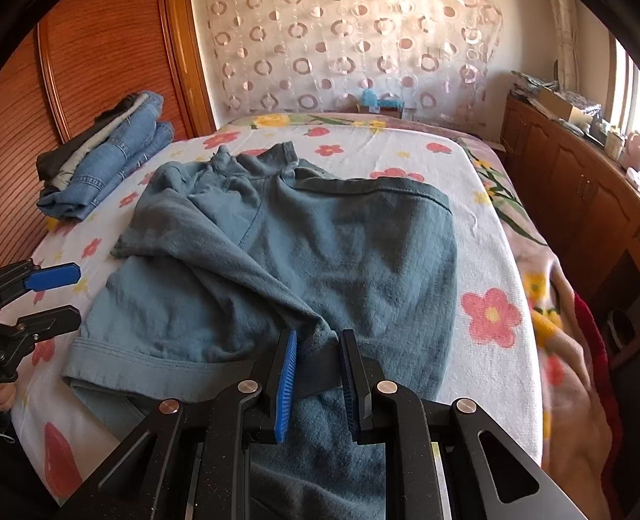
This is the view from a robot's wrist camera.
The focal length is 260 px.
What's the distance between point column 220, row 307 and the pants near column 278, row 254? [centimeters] Straight line: 5.2 cm.
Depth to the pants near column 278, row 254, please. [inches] The pants near column 278, row 254 sits about 6.8 in away.
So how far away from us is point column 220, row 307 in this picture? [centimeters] Approximately 14.1 cm.
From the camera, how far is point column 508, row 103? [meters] The depth is 1.295 m.
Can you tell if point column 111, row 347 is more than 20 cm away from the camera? Nope.
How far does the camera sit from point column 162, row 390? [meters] That's 0.103 m.
